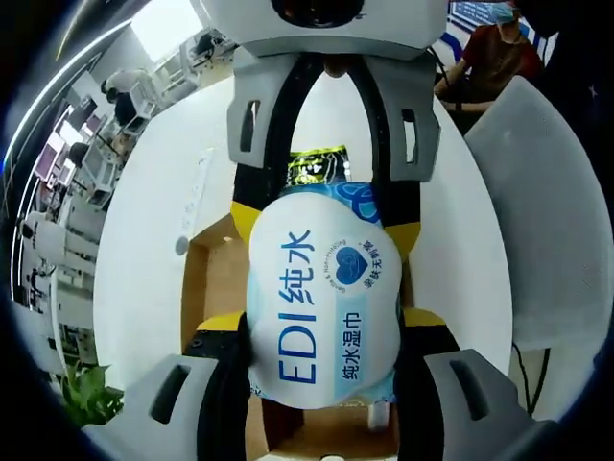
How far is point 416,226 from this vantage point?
0.09m

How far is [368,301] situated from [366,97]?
0.09 m

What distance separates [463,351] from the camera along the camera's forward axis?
0.05 m

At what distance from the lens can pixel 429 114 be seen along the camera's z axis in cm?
6.8

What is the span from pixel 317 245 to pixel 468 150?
41.3 centimetres

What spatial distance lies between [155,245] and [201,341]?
435 millimetres

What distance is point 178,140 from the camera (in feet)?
1.64

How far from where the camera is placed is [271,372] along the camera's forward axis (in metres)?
0.07

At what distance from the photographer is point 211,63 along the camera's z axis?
2.73m

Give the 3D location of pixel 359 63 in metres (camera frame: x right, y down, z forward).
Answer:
(0.020, -0.070, 0.068)

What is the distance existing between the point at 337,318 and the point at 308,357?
2.3 centimetres

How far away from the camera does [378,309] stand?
0.258 feet

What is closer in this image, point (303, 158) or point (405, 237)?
point (405, 237)

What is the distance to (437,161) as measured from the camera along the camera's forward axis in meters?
0.31

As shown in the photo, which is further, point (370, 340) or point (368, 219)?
point (368, 219)

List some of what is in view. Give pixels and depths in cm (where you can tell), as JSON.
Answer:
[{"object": "grey mesh chair", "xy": [546, 221]}, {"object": "open cardboard shoe box", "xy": [207, 279], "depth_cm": 28.9}, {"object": "round white table", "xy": [153, 211], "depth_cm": 40.2}]

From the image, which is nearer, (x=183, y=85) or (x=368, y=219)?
(x=368, y=219)

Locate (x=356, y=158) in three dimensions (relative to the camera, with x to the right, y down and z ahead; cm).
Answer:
(7.3, -11.2, 34.2)
